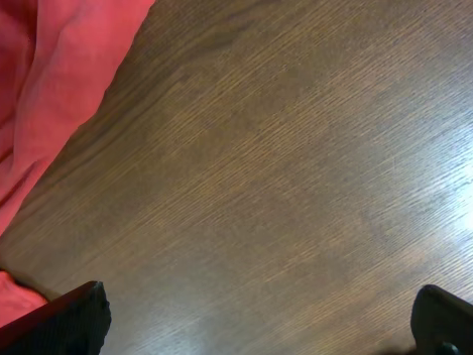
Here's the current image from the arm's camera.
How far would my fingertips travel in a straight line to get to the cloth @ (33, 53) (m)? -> 0.290 meters
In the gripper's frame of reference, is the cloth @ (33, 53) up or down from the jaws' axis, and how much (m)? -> up by 0.055 meters
